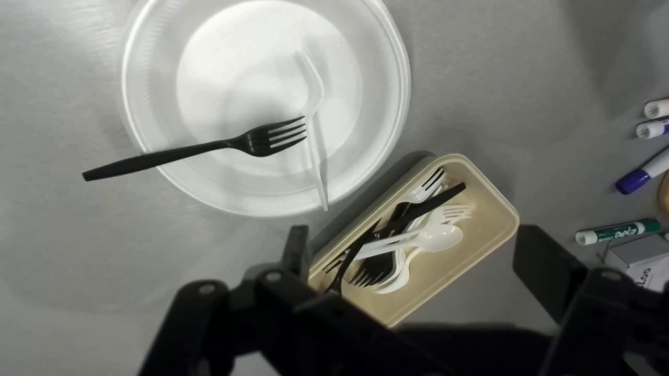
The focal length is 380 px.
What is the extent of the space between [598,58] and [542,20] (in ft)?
0.269

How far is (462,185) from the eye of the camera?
396 millimetres

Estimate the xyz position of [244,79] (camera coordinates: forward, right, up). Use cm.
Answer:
(31.3, -7.5, 9.0)

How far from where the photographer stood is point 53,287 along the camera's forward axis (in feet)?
1.286

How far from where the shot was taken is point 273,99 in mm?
327

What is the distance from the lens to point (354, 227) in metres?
0.401

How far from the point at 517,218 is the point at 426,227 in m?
0.093

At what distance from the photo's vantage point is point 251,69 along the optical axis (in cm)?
30.9

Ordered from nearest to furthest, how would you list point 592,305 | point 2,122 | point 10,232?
point 592,305, point 2,122, point 10,232

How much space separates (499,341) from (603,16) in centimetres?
37.8

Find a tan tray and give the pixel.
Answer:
(491, 209)

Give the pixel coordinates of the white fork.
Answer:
(313, 152)

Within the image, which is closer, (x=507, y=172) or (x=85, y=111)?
(x=85, y=111)

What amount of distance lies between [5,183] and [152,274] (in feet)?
0.506

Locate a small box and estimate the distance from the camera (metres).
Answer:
(640, 256), 0.522 metres

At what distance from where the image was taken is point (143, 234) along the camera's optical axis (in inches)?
14.91

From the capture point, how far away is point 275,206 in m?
0.372

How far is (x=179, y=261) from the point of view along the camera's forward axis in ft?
1.338

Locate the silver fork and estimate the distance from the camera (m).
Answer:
(261, 141), 0.328 m

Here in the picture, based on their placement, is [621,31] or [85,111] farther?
[621,31]

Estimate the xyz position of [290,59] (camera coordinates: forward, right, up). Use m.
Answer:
(0.311, -0.037, 0.106)
